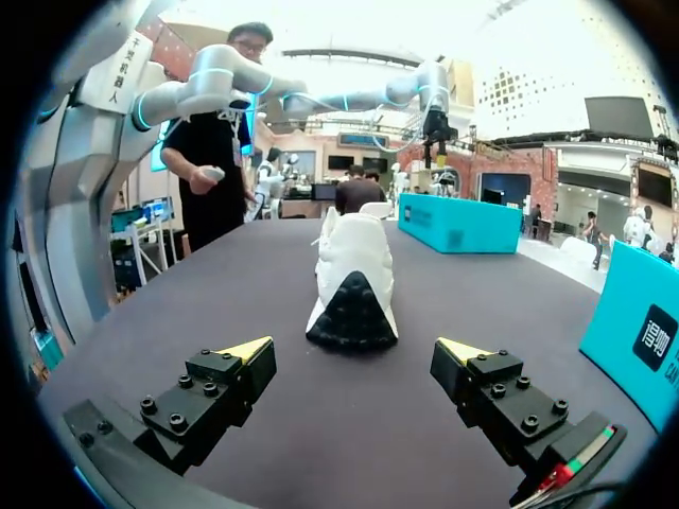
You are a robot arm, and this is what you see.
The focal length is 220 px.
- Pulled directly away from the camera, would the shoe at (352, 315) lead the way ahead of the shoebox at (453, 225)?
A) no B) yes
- A)
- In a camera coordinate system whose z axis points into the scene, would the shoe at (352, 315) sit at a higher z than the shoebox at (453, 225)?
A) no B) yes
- A)
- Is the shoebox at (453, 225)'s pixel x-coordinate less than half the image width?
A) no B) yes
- A)
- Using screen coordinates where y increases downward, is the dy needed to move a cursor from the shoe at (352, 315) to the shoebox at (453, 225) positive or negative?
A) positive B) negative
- B)
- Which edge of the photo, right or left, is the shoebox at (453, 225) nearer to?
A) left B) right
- B)
